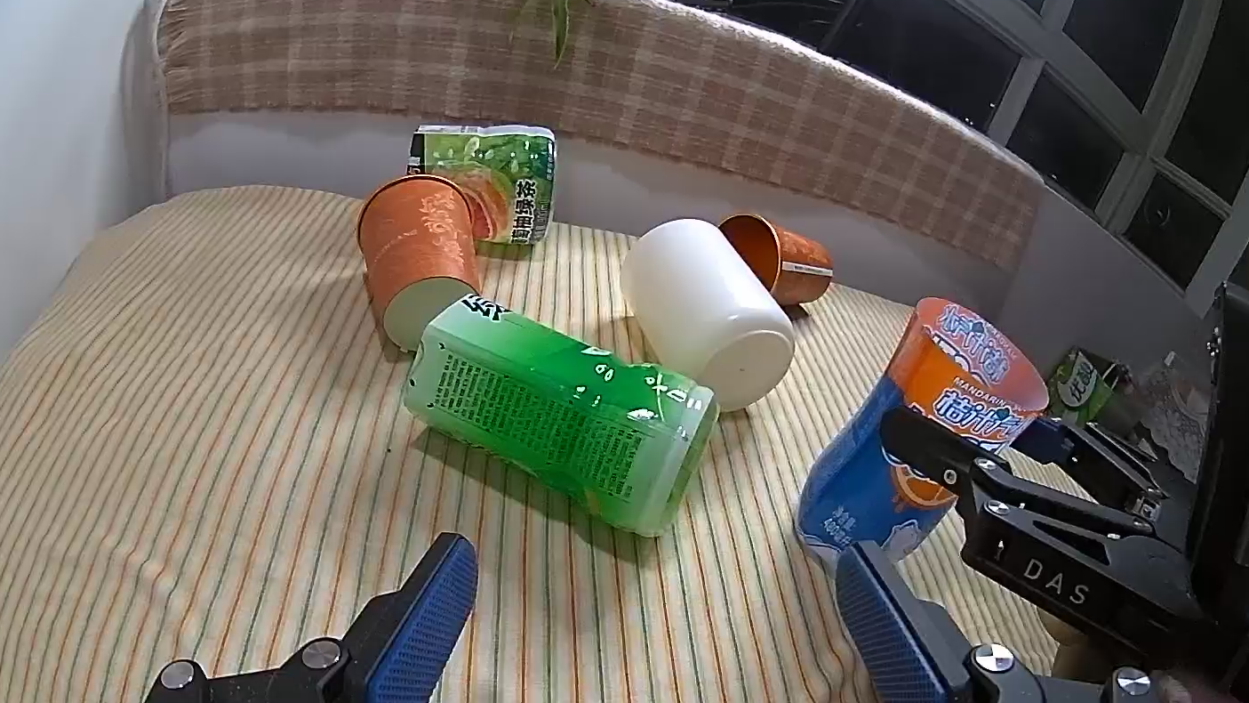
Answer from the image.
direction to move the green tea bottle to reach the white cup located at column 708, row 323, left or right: right
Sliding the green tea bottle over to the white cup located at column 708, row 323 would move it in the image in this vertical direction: down.
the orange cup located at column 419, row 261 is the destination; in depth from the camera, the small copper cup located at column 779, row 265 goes closer
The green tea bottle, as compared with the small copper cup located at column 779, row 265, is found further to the left in the image.
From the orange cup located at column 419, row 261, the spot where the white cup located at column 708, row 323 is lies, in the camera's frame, 5.3 inches to the right, 1.1 inches down and 0.9 inches forward.
